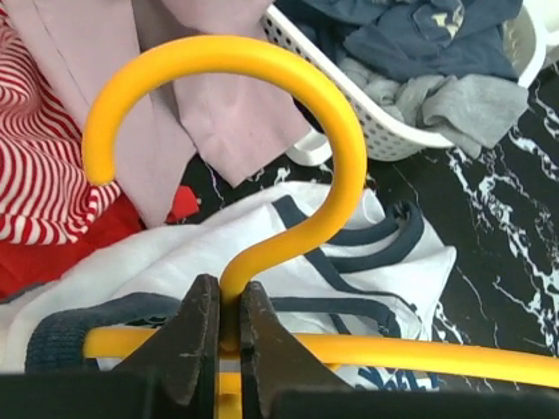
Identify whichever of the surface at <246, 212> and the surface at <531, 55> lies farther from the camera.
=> the surface at <531, 55>
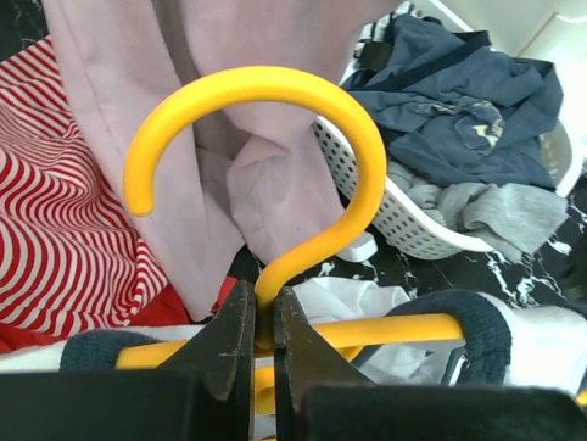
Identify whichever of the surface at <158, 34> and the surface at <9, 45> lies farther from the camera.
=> the surface at <9, 45>
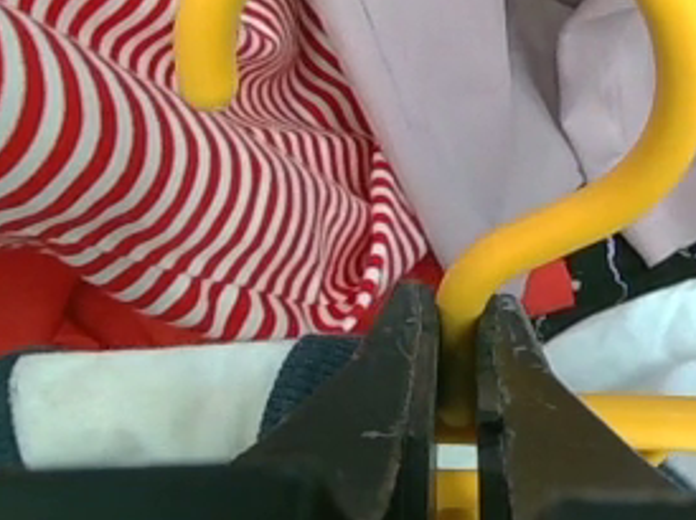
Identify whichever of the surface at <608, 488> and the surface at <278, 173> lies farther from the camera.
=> the surface at <278, 173>
